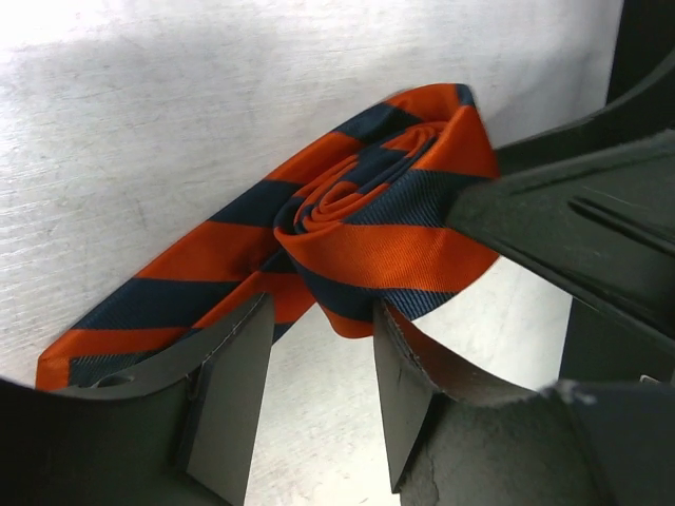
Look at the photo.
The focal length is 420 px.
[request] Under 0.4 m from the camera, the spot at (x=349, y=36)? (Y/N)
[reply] Y
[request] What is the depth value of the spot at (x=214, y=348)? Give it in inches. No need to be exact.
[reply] Somewhere near 4 in.
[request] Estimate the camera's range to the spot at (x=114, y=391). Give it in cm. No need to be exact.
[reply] I'd estimate 6 cm.
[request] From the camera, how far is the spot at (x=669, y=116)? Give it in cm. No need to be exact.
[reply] It's about 18 cm away.
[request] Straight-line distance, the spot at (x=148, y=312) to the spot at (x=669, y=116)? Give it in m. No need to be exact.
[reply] Somewhere around 0.23 m.
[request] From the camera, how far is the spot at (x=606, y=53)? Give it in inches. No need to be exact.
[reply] I'd estimate 10 in.
